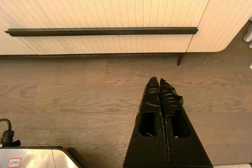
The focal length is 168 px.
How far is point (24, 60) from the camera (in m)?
0.807
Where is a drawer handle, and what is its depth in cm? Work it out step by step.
Pixel: (101, 31)
Endpoints: (6, 32), (197, 30)
Apparent size = sqrt((197 - 6)**2 + (32 - 30)**2) = 191 px
Physical size ~ 59.5 cm
Depth = focal length * physical size / apparent size = 168 * 59.5 / 191 = 52.3 cm
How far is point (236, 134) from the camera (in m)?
0.664
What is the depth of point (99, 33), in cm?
53.1
